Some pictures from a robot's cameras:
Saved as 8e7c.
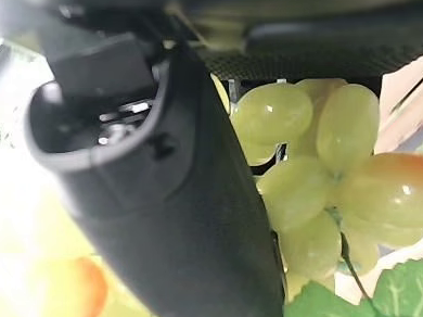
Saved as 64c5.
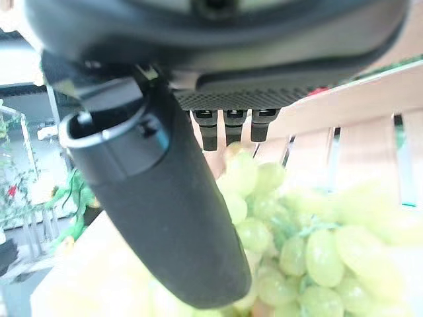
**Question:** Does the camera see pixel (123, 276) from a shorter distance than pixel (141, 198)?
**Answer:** No

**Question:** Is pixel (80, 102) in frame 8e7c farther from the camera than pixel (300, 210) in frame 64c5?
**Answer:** No

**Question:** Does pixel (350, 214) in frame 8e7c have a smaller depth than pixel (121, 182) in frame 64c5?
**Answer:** No

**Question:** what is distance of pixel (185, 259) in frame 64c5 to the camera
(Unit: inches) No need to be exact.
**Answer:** Around 3 inches

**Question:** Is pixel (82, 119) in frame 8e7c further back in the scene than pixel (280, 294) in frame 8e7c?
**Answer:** No

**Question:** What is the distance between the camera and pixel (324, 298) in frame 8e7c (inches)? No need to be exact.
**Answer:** Around 3 inches

